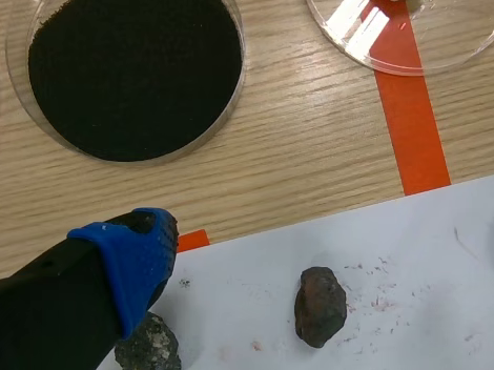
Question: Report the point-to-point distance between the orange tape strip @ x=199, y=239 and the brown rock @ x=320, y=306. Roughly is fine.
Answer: 6 cm

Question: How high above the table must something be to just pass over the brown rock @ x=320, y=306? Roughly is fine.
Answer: 2 cm

